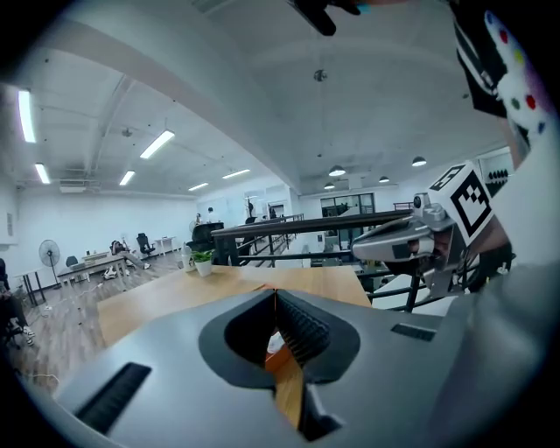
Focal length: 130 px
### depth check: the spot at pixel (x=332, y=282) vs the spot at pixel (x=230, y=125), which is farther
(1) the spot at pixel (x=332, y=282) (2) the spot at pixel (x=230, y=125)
2

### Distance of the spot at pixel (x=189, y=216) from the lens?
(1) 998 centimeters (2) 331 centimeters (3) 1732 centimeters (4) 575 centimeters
4

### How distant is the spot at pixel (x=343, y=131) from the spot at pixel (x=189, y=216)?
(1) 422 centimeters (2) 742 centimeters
2

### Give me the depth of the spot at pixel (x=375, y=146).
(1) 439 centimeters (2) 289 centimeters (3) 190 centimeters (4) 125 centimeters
1

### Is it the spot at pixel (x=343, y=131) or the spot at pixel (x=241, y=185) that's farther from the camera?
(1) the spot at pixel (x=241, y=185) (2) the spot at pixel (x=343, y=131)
1

